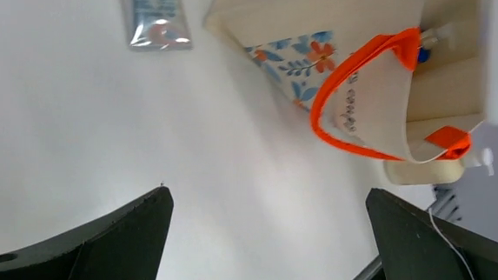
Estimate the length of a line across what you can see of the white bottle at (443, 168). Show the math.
Real size ≈ 17.4 cm
Edges: (387, 176), (492, 162)
Size in pixels = √((492 − 387)² + (176 − 162)²) = 106 px
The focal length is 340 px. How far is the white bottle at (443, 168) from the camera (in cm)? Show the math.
Distance from the camera = focal length × real size ÷ size in pixels = 340 × 17.4 ÷ 106 = 55.8 cm
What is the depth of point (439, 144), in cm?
36.5
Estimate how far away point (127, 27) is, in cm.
36.4
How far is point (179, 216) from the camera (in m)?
0.38
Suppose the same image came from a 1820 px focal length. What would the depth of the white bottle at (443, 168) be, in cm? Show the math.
Distance from the camera = focal length × real size ÷ size in pixels = 1820 × 17.4 ÷ 106 = 298.8 cm
